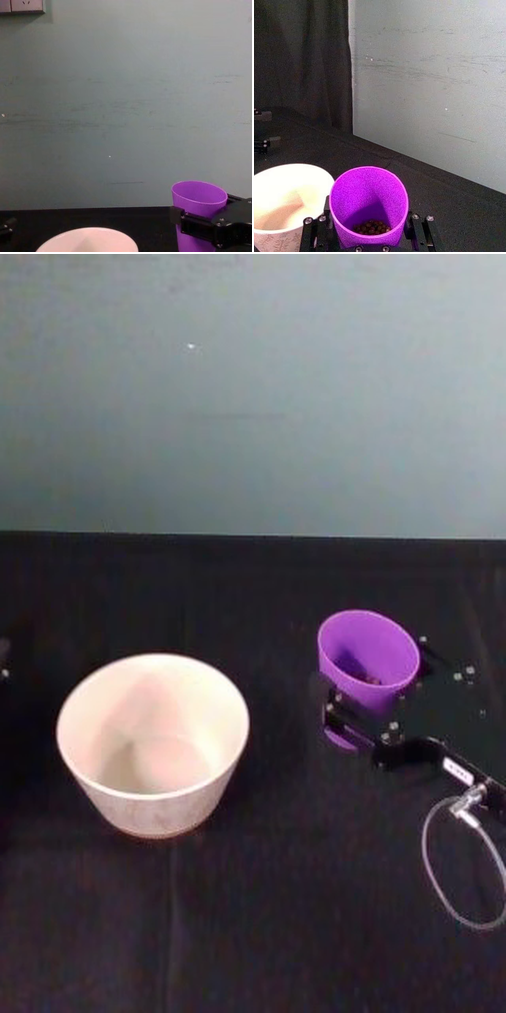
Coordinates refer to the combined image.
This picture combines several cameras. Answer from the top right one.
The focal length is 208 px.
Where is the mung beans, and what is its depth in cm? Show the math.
Location: (371, 228)
Endpoints: (353, 228), (390, 228)
Size in the image = 390 - 353 = 37 px
Actual size ~ 3.0 cm
Depth = focal length * actual size / size in the image = 208 * 3.0 / 37 = 16.9 cm
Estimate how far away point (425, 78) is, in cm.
71.3
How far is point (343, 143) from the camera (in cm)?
56.3
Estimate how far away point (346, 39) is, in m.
0.843
